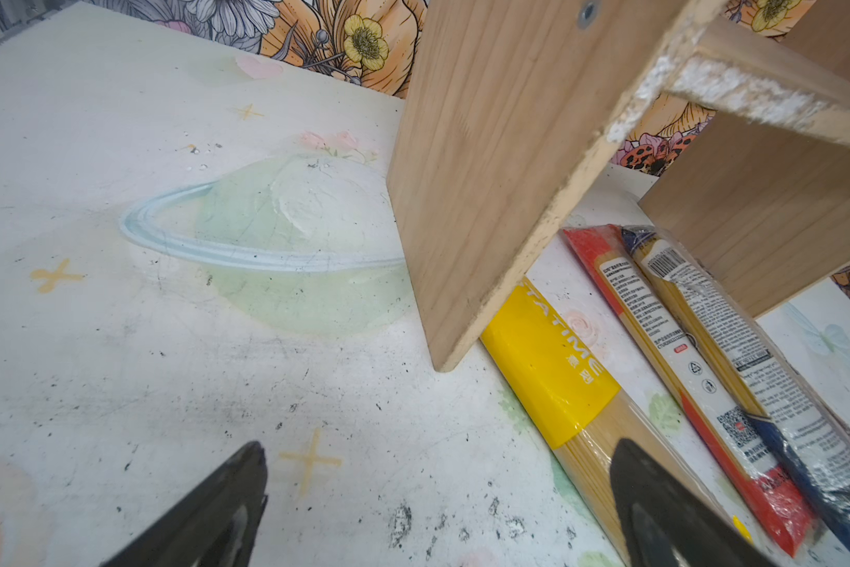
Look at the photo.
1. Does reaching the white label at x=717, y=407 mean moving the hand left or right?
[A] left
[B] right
B
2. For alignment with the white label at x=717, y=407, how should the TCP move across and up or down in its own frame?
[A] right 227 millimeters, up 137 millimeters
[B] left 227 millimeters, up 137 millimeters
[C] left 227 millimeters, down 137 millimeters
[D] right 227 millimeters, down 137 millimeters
D
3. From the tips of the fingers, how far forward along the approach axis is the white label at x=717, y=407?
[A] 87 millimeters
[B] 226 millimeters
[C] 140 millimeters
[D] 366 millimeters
C
